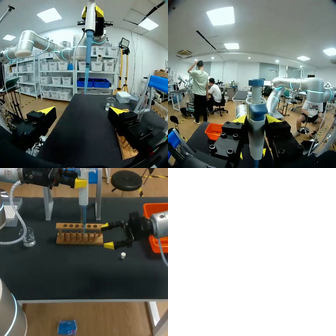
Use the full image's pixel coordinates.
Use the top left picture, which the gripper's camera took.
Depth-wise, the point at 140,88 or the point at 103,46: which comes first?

the point at 103,46

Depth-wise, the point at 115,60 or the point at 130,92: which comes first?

the point at 115,60

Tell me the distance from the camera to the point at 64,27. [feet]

6.9 ft

